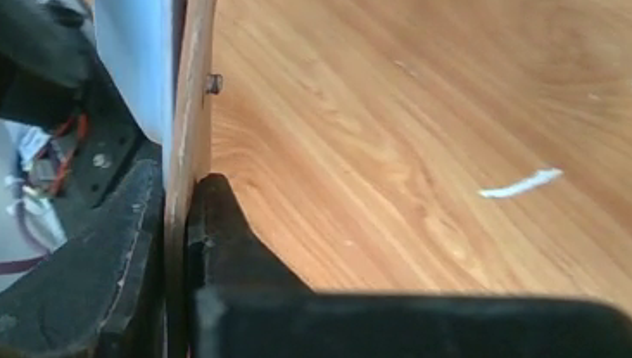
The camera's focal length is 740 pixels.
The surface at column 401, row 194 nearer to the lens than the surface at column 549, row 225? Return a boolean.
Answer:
false
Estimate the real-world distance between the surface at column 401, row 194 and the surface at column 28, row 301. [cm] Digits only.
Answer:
27.0
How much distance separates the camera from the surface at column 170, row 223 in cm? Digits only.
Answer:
11.0
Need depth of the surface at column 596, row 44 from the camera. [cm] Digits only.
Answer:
29.1
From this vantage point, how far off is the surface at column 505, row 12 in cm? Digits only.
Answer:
31.8
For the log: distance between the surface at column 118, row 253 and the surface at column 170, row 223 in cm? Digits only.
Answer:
1.5
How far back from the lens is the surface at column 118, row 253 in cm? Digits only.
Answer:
9.6
